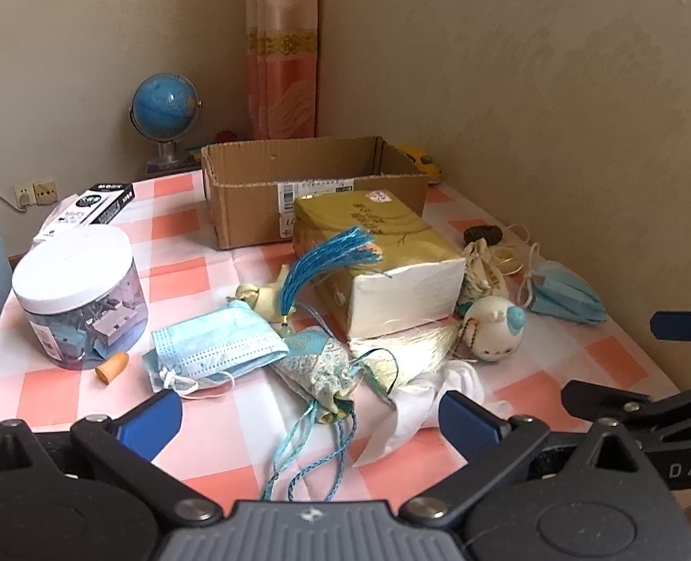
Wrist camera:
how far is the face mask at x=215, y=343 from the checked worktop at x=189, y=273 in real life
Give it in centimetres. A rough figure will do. 14
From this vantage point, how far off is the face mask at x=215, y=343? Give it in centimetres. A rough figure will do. 24
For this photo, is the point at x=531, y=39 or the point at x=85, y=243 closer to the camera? point at x=85, y=243
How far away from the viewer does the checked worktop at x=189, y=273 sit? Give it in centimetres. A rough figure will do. 35
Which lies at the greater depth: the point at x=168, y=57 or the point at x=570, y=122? point at x=168, y=57
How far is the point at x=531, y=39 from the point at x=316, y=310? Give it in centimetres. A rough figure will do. 41
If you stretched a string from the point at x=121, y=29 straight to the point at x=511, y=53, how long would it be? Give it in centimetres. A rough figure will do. 119
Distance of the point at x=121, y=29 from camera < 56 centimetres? no
